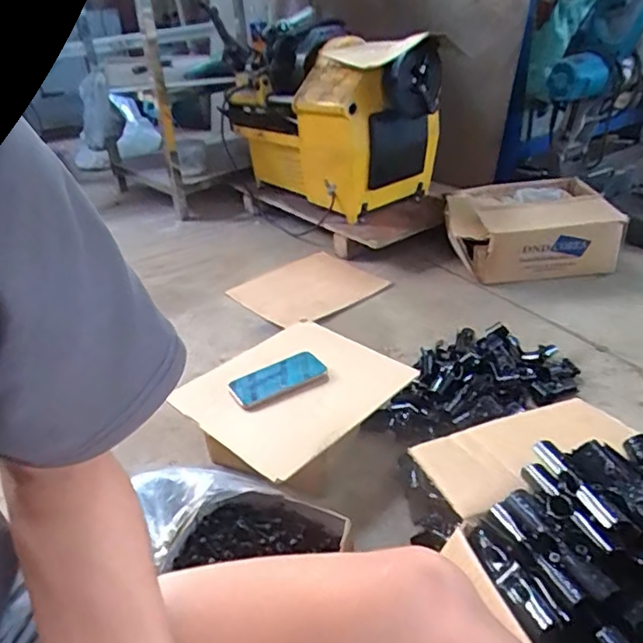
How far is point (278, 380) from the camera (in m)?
0.908
